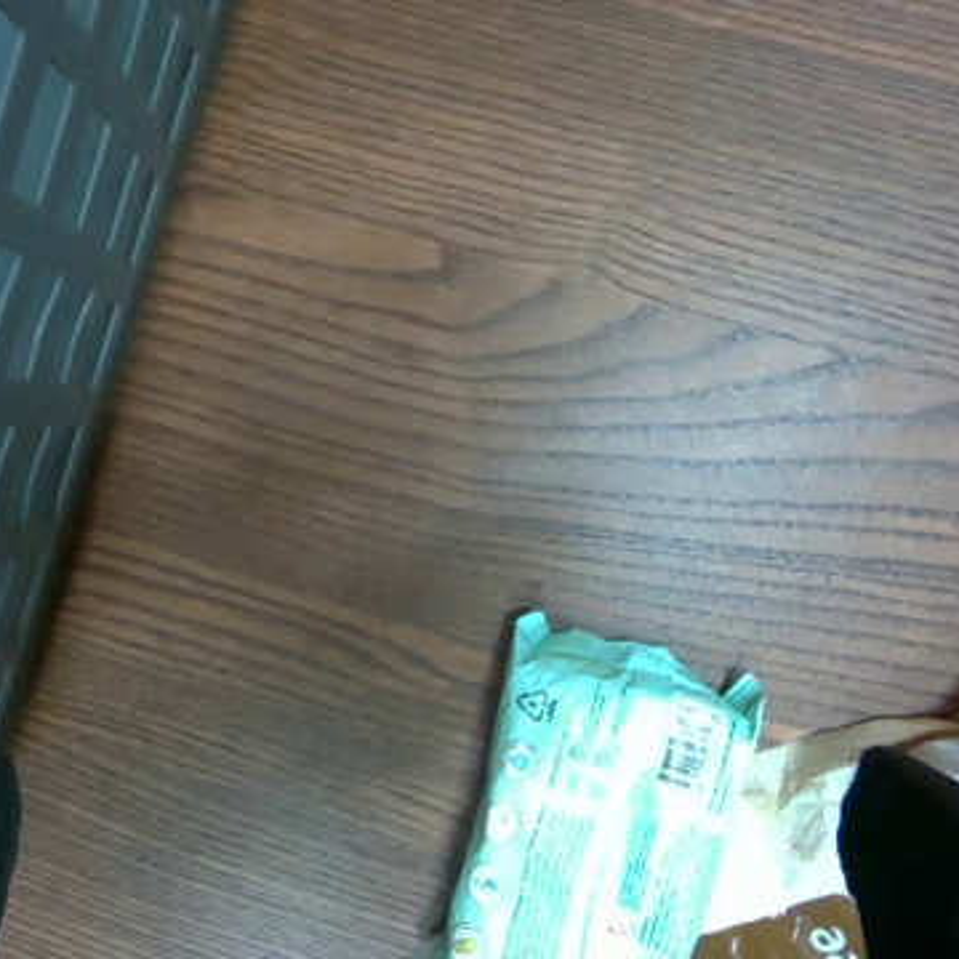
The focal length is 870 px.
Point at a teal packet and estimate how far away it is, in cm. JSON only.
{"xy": [622, 747], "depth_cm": 25.7}
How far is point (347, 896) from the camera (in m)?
0.29
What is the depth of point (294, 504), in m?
0.29
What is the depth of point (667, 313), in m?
0.28
